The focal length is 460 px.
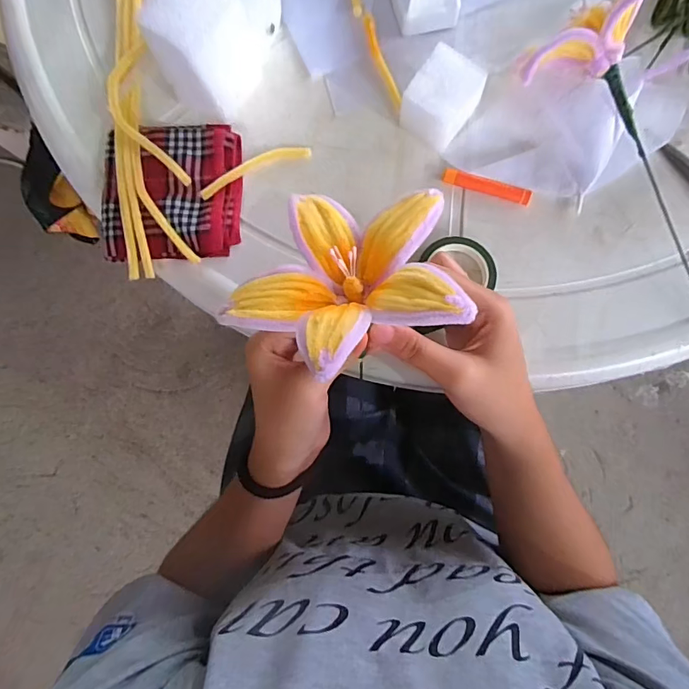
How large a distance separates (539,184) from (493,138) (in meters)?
0.054

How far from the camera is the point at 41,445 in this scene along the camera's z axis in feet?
3.609

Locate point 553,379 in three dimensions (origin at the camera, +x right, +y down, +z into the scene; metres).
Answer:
(0.157, 0.026, 0.344)

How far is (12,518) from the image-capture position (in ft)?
3.533

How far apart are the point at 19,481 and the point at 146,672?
3.497 feet

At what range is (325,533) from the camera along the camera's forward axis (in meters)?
0.408

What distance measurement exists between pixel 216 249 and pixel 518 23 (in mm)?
317

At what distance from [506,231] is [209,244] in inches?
9.18

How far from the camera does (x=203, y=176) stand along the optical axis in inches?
14.30

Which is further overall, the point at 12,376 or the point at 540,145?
the point at 12,376

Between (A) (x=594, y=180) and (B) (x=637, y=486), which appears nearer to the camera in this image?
(A) (x=594, y=180)

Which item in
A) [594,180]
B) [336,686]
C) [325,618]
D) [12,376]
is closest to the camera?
[336,686]

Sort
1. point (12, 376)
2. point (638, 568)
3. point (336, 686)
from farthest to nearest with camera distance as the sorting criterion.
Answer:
point (12, 376)
point (638, 568)
point (336, 686)

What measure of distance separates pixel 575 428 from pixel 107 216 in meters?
1.022

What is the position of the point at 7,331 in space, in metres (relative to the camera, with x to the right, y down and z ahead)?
(-0.845, -0.032, 1.143)

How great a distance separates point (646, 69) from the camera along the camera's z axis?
363 millimetres

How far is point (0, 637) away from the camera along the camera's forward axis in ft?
3.425

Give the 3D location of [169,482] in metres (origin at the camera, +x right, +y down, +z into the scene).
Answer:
(-0.408, 0.322, 1.063)

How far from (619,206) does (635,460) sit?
888mm

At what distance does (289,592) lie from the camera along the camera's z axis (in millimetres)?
297

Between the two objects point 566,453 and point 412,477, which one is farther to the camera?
point 566,453

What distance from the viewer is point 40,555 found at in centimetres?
107.3

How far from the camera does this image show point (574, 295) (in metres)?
0.347
